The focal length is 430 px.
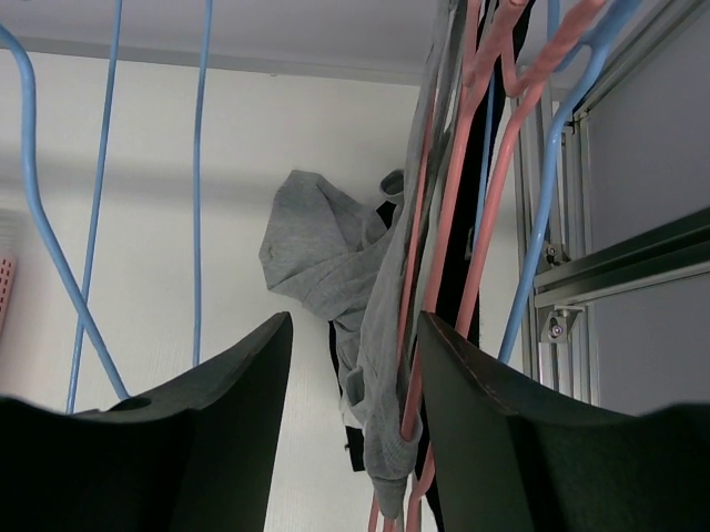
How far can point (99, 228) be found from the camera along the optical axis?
1.756 ft

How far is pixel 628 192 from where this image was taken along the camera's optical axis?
53.6 cm

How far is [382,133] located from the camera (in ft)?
1.914

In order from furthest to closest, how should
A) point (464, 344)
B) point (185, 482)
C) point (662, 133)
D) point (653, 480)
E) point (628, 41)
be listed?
point (628, 41), point (662, 133), point (464, 344), point (185, 482), point (653, 480)

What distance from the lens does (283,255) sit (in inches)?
20.94

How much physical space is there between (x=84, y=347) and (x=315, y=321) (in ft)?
0.893

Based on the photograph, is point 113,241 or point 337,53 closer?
point 113,241

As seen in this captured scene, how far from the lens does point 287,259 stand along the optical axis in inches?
20.83

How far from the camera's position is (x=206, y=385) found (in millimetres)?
85

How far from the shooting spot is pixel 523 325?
0.534 metres

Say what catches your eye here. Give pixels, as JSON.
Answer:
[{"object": "pink hanger", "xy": [472, 284]}]

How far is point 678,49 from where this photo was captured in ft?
1.544

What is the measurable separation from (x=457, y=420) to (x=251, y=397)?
0.045 meters

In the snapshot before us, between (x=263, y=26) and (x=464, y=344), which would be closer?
(x=464, y=344)

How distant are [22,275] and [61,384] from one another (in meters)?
0.142

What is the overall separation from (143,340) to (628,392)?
561 mm

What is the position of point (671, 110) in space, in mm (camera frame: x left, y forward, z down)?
(-351, 476, -180)

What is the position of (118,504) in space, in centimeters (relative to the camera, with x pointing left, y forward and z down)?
(2.8, 5.0, 2.7)
